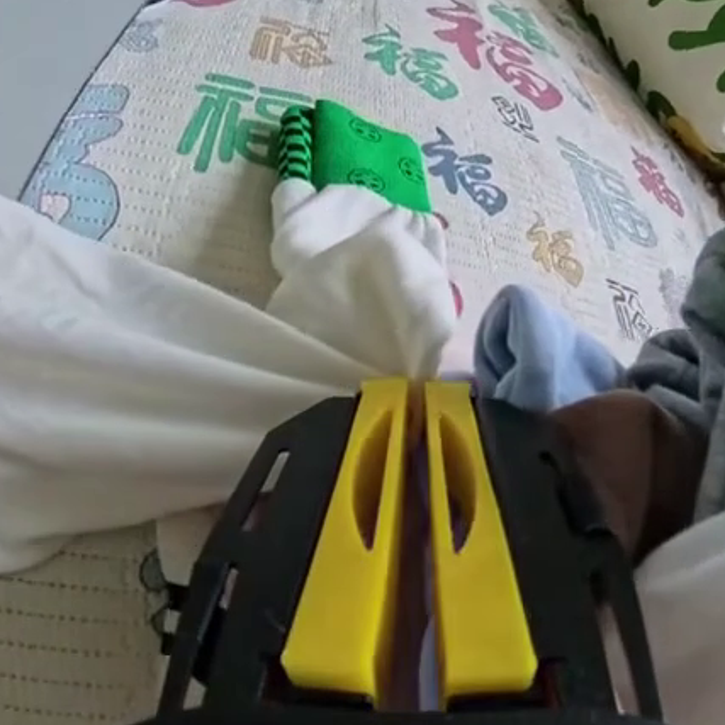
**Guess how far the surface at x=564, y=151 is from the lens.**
The camera is 52.0 cm from the surface at x=564, y=151.

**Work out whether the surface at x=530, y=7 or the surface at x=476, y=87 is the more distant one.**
The surface at x=530, y=7, I'd say.

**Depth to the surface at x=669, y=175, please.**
Maybe 71.2 cm.

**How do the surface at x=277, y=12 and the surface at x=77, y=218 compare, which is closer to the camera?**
Closer: the surface at x=77, y=218

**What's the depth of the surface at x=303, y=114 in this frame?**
Depth: 32.0 cm.

